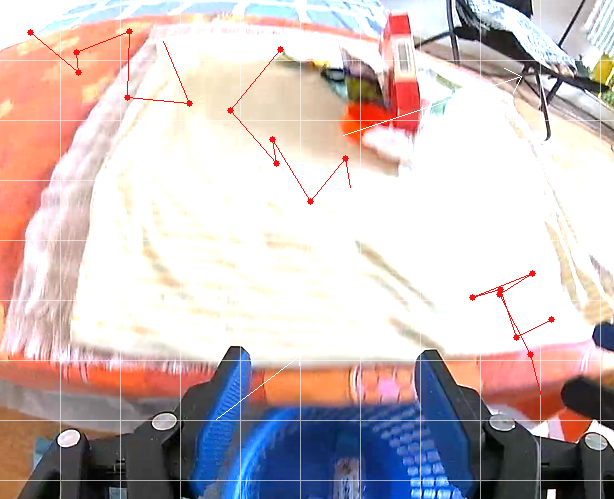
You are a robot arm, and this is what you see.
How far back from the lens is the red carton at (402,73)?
The depth is 27.4 cm.

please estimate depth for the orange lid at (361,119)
It's 31.4 cm away.

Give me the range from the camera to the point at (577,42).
It's roughly 122.4 cm from the lens.

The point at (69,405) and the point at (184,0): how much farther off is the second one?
Around 26.4 cm, I think.

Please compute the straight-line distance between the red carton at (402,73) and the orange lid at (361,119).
They're about 6.2 cm apart.

